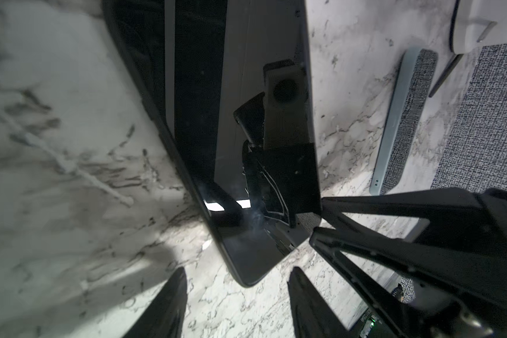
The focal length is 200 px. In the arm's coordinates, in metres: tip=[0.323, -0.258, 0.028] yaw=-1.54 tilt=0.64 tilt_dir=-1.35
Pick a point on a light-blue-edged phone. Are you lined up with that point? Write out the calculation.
Light-blue-edged phone: at (404, 123)
Going straight down, the gripper lands at: (211, 252)
Offset right in the image: about 0.222 m
Offset up in the image: about 0.050 m
Image right, in the arm's axes = (cos(yaw), sin(yaw)) = (cos(-1.54), sin(-1.54)) = (0.031, -1.000)
Image up, in the arm's axes = (-sin(yaw), cos(yaw)) = (1.000, 0.031)
Move = offset right * image right + offset up * image up = 0.222 * (0.031, -1.000) + 0.050 * (1.000, 0.031) = (0.057, -0.220) m
New position = tip + move = (0.323, -0.258) + (0.057, -0.220) = (0.380, -0.478) m
Distance to move = sqrt(0.057^2 + (-0.220)^2) = 0.227 m
Lined up (within 0.02 m)? 0.227 >= 0.02, so no
